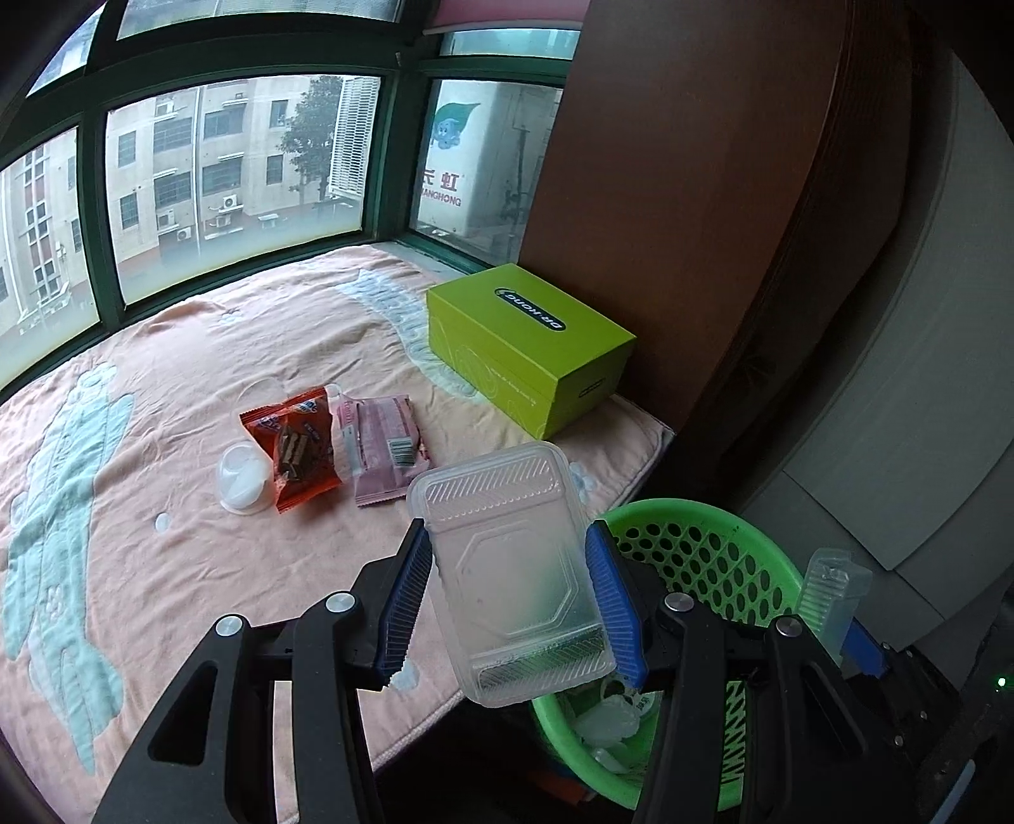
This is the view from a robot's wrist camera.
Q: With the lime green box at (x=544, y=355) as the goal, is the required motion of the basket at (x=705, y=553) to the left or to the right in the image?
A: left
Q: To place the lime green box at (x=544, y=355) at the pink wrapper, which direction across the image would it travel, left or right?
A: left
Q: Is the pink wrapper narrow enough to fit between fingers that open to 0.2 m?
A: yes
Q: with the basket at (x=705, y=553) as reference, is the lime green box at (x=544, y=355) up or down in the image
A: up
